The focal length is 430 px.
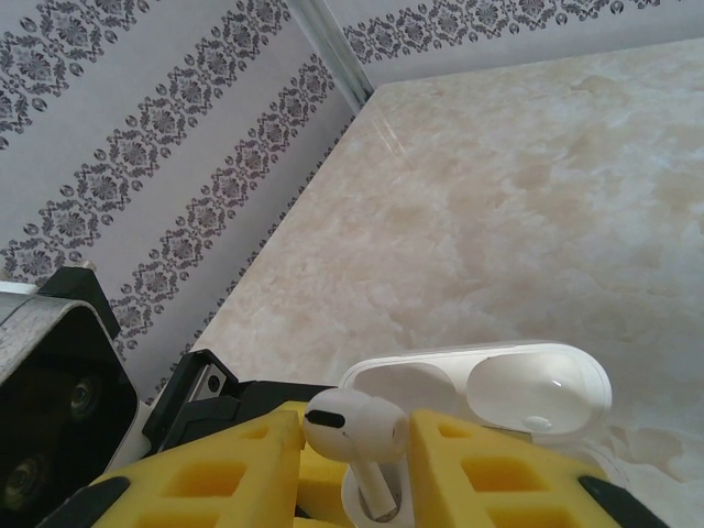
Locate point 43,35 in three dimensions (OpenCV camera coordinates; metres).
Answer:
(-0.349, -0.263, 0.484)

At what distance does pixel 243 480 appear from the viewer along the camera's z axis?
0.209ft

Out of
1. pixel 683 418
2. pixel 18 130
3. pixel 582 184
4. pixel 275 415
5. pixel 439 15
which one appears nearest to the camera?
pixel 275 415

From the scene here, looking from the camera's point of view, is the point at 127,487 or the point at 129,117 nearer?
the point at 127,487

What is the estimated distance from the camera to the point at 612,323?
33.2cm

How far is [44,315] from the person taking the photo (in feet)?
0.271

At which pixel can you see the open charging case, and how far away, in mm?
(440, 380), 99 mm

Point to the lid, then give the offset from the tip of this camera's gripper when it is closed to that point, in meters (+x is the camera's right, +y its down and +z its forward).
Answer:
(539, 391), offset (0.040, -0.009, 0.000)

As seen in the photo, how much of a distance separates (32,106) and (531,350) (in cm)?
60.0

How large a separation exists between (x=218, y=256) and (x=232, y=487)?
642 millimetres

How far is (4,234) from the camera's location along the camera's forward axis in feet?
1.612

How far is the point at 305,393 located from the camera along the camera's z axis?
0.417 ft

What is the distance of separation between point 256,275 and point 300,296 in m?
0.109

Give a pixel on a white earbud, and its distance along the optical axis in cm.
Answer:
[352, 424], 8.8 cm

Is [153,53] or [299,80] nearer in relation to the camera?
[153,53]

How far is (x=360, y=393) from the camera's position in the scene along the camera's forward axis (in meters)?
0.094

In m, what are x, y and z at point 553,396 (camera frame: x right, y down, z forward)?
(0.043, 0.027, 0.092)

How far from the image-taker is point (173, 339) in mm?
654

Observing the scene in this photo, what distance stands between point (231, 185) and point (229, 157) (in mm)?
42

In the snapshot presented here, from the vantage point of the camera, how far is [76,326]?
0.286ft
